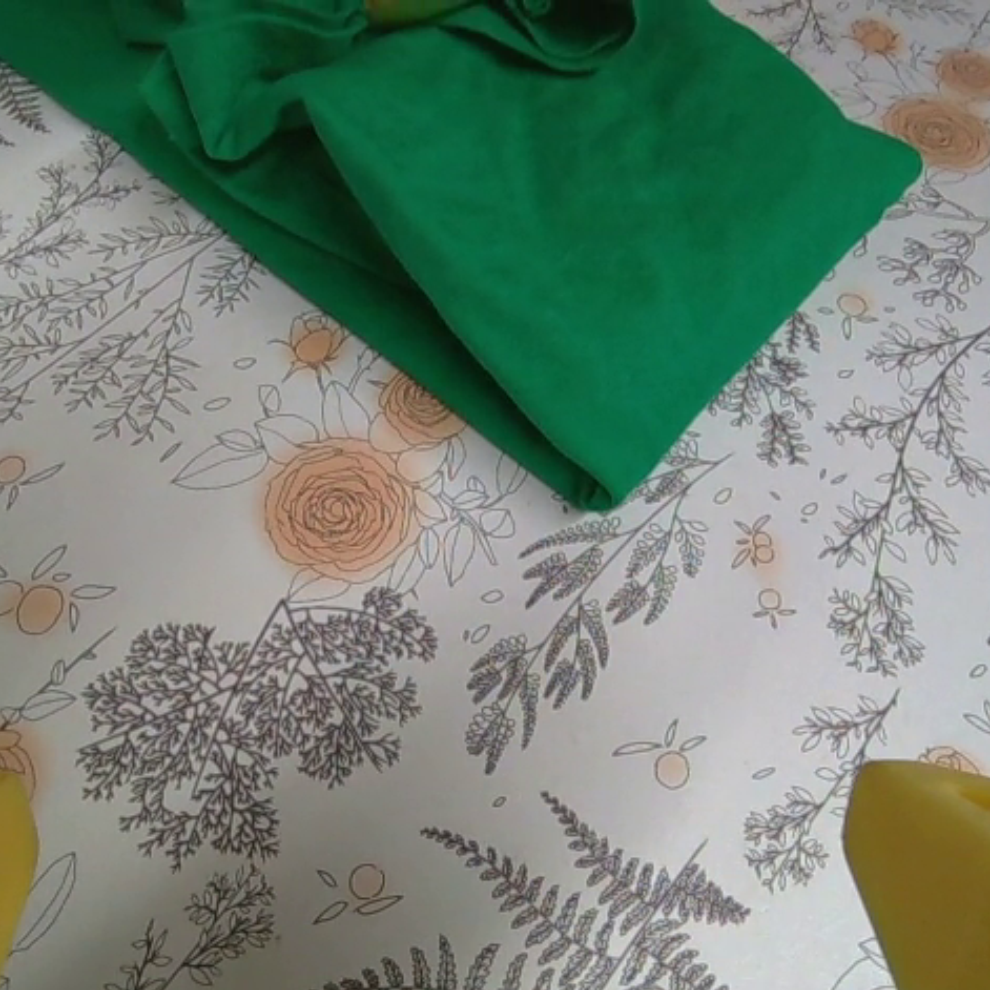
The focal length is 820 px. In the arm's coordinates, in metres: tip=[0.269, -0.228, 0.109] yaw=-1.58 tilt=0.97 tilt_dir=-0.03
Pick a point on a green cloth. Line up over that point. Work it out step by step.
Green cloth: pixel (568, 204)
Going straight down, the gripper lands at: (424, 883)
Error right in the image ~ 0.042 m
Error up in the image ~ 0.173 m
Image right, in the arm's axes = (cos(yaw), sin(yaw)) = (cos(-1.58), sin(-1.58)) = (-0.009, -1.000)
Image up, in the arm's axes = (-sin(yaw), cos(yaw)) = (1.000, -0.009)
Move = error right * image right + error up * image up = 0.042 * (-0.009, -1.000) + 0.173 * (1.000, -0.009) = (0.173, -0.044) m
Target = tip + move = (0.269, -0.228) + (0.173, -0.044) = (0.442, -0.272) m
Length of the move = sqrt(0.173**2 + (-0.044)**2) = 0.179 m
Lined up already (within 0.02 m)? 0.179 >= 0.02, so no
